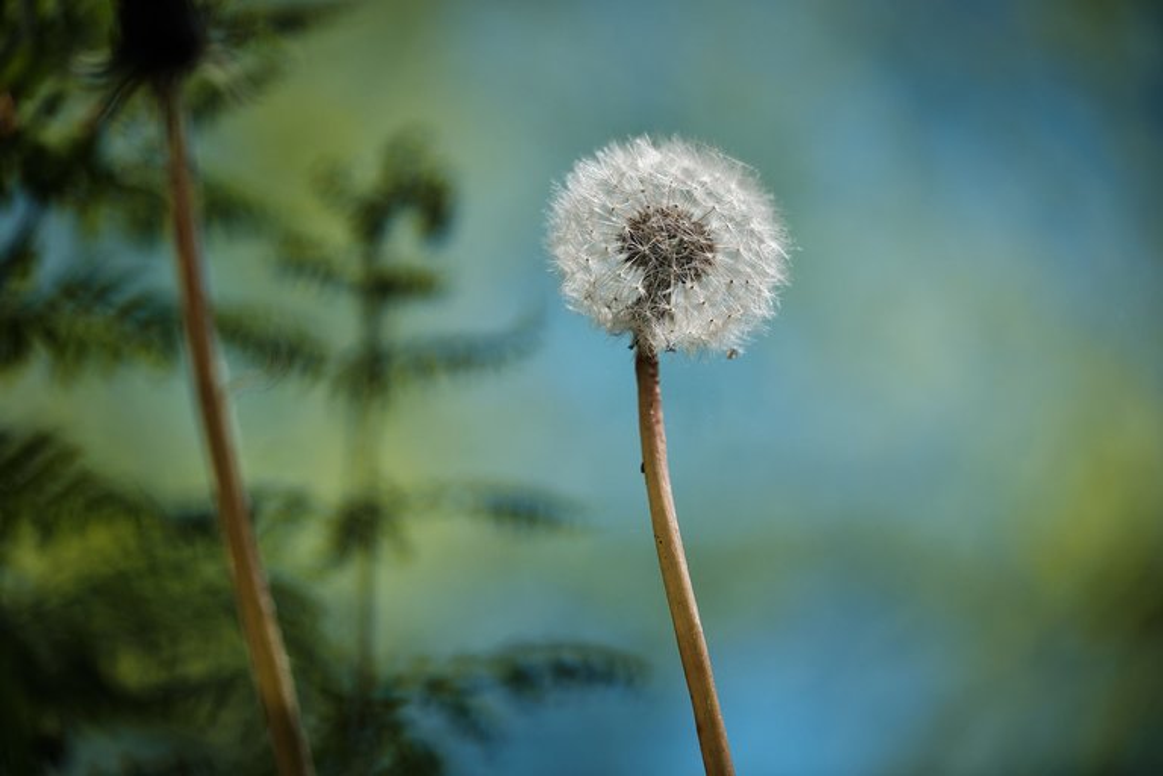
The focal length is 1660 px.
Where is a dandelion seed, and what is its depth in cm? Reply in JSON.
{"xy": [670, 246], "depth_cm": 29.9}
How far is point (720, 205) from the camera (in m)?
0.303
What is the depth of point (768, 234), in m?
0.306
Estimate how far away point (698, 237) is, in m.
0.300
